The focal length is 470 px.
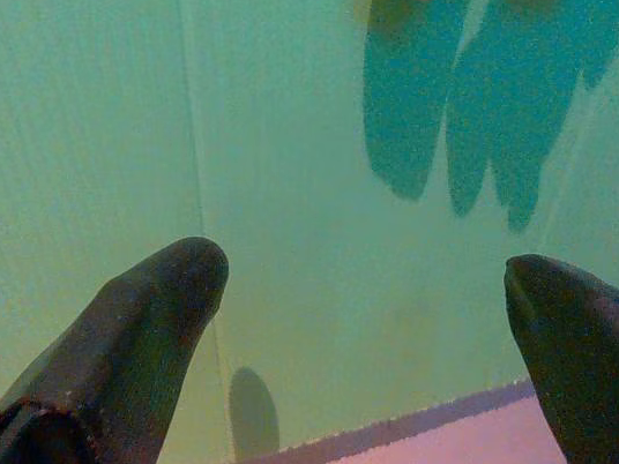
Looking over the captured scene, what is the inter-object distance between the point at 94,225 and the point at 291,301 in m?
0.064

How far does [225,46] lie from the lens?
0.344 feet

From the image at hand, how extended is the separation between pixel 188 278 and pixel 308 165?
5.4 cm

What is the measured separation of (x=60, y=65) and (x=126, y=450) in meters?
0.077

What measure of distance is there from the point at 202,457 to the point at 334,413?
5.6cm

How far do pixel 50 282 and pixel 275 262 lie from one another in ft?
0.199

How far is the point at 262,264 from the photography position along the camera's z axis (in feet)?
0.465

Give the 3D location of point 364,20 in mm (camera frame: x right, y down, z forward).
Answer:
(13, -50, 111)

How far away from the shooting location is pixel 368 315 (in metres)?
0.170

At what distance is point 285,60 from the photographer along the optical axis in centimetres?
11.0

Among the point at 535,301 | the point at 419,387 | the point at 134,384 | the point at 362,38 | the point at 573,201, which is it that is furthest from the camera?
the point at 419,387

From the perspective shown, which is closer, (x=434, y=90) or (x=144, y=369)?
(x=144, y=369)

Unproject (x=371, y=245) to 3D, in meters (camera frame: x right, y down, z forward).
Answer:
(0.020, 0.004, 0.151)

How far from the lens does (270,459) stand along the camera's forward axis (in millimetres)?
209

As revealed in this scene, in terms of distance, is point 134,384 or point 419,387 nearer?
point 134,384

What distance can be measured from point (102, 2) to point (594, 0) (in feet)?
0.412

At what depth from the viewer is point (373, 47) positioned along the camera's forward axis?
11.5 cm

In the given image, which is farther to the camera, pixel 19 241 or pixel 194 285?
pixel 19 241

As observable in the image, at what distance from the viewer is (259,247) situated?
0.138m

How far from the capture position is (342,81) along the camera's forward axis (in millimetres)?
118

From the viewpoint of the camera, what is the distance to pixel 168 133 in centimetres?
11.1

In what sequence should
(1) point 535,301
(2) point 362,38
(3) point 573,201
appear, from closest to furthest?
(1) point 535,301, (2) point 362,38, (3) point 573,201

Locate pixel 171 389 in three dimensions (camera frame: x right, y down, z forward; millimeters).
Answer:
(-23, 26, 79)
